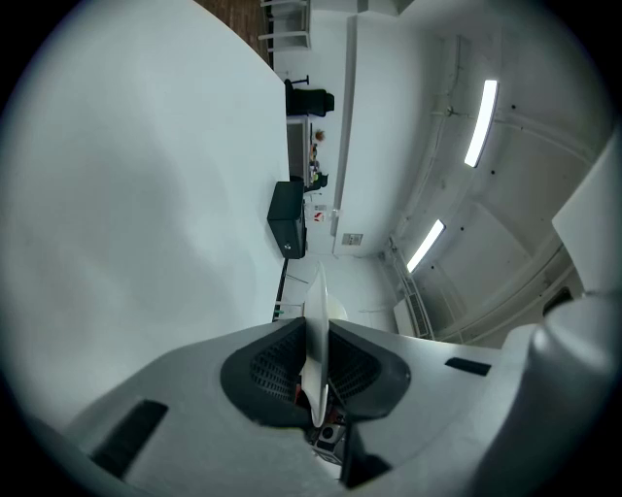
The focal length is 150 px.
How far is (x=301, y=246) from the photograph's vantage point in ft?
1.66

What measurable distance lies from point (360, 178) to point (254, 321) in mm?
3083

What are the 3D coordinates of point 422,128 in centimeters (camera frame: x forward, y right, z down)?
(184.4, 203.2, -216.3)

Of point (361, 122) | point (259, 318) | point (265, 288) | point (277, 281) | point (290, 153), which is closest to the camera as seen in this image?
point (259, 318)

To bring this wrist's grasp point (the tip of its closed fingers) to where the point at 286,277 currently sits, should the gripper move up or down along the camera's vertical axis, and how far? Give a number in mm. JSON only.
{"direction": "down", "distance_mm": 747}

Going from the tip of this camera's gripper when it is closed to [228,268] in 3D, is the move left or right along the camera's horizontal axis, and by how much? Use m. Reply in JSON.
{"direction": "left", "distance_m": 0.117}

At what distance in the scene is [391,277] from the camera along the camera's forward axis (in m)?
3.68

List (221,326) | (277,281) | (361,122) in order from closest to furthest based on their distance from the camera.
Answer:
(221,326), (277,281), (361,122)

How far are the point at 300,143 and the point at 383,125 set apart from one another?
152.1cm

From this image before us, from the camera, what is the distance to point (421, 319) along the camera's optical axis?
213.2 cm

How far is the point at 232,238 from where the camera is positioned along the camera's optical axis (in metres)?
0.19

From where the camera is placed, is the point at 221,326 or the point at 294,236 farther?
the point at 294,236

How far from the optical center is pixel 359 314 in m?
3.07

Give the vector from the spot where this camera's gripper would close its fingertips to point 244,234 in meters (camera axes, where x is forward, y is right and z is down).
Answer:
(0.113, -0.115, -0.073)

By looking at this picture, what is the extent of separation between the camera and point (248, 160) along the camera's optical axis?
21.2 centimetres

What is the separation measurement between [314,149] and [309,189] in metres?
0.80

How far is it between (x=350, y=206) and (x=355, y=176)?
68.9 centimetres

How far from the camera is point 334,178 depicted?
2.86m

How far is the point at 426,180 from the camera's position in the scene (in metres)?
2.16

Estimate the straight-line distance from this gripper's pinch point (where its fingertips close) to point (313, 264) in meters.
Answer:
3.94

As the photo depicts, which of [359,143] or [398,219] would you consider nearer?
[359,143]

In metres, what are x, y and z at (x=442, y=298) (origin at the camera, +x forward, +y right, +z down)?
(2.138, 2.498, 0.993)

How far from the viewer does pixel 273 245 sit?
0.40m

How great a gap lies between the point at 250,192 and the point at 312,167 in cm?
213.4

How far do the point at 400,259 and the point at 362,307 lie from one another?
1.49 metres

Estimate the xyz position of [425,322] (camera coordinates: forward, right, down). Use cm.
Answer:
(206.0, 204.9, 137.8)

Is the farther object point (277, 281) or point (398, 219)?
point (398, 219)
